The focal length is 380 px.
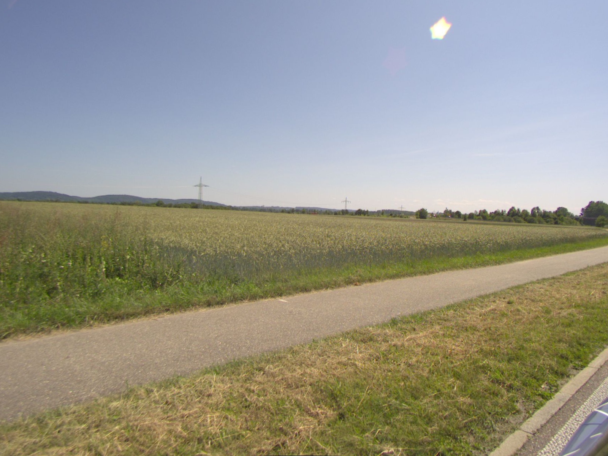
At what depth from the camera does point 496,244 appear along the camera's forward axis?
63.9 feet

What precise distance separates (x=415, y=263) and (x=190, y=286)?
8156 millimetres

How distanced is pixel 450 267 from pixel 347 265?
4303 millimetres

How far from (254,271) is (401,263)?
18.0 ft

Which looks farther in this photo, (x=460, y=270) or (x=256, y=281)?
(x=460, y=270)

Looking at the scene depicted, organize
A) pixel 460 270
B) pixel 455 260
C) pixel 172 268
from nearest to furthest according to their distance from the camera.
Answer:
pixel 172 268
pixel 460 270
pixel 455 260

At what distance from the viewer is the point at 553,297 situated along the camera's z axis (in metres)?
7.82

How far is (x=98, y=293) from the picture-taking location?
7135mm

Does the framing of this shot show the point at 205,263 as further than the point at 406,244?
No

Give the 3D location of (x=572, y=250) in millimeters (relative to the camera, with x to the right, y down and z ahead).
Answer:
(16678, 1318, 23473)

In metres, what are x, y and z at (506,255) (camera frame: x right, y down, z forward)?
(9.31, 1.20, 17.37)

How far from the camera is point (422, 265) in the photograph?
13.1 m

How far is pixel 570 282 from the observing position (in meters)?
10.3

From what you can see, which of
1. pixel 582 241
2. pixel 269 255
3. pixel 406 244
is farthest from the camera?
pixel 582 241

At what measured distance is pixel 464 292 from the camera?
9.41m

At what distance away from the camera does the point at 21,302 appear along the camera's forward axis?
22.0 ft

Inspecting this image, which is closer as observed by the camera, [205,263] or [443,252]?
[205,263]

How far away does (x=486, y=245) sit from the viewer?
18.8 metres

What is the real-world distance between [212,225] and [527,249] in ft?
59.5

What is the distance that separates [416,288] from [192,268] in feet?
20.7

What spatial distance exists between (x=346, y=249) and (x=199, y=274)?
246 inches

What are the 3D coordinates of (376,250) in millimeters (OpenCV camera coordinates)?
(2628, 779, 13778)

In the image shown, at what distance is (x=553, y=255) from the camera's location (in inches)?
800
